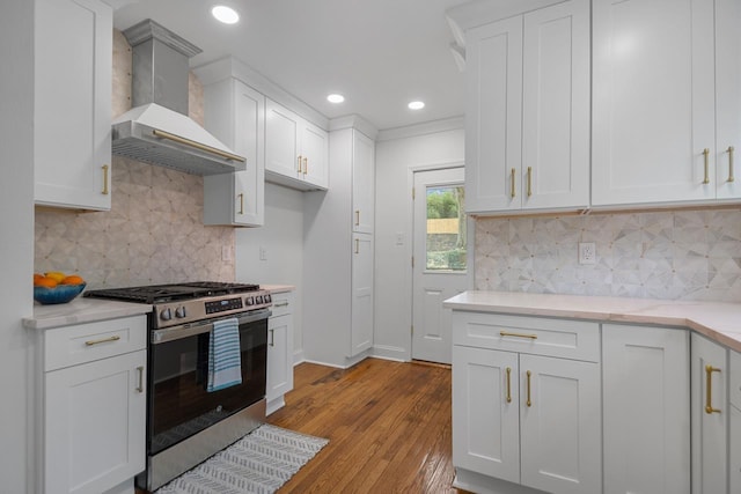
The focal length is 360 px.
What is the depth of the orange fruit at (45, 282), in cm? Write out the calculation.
Edges: (33, 281), (58, 283)
Physical size ≈ 11.6 cm
Size in pixels = √((58 − 33)² + (283 − 281)²) = 25 px
Depth = focal length × physical size / size in pixels = 360 × 11.6 / 25 = 167.0 cm
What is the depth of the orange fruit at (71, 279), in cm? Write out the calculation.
Edges: (60, 282), (85, 282)
Physical size ≈ 11.9 cm
Size in pixels = 85 − 60 = 25 px
Depth = focal length × physical size / size in pixels = 360 × 11.9 / 25 = 171.4 cm
